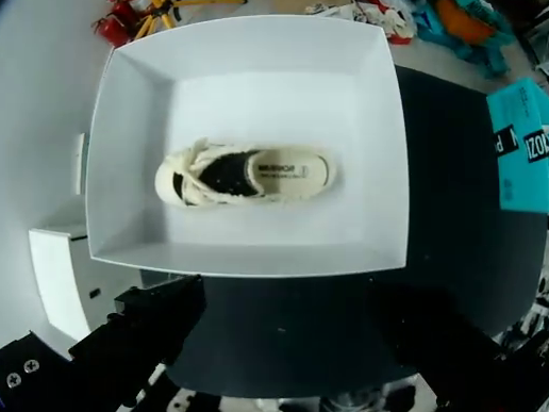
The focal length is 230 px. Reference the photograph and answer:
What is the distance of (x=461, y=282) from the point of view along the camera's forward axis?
13.22 inches

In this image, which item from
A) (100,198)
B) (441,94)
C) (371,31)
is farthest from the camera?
(441,94)

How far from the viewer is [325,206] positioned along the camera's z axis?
342mm

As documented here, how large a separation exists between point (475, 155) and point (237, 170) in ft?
1.568

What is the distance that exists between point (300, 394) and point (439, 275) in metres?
0.382

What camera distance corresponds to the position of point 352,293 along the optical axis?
0.344m

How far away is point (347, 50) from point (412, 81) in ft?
0.583

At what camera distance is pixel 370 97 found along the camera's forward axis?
10.83 inches

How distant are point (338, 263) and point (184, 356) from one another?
376mm

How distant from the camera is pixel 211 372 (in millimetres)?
359

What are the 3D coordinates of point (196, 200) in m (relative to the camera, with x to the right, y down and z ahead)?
(-0.099, -0.006, 0.272)

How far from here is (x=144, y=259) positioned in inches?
9.71

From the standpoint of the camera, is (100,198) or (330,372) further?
(330,372)

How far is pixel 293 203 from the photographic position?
34.3 centimetres

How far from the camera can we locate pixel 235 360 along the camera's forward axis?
0.355 m

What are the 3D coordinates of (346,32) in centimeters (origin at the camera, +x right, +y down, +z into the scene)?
(9.0, -22.6, 21.7)

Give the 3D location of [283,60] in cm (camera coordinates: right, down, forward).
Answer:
(1.1, -23.1, 30.3)

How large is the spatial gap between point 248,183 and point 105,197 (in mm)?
210

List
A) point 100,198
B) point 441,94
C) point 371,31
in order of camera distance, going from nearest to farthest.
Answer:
point 371,31 → point 100,198 → point 441,94

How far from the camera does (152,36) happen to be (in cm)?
20.6

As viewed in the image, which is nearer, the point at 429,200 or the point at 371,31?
the point at 371,31

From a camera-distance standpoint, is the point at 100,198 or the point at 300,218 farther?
the point at 300,218

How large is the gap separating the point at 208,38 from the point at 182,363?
583mm
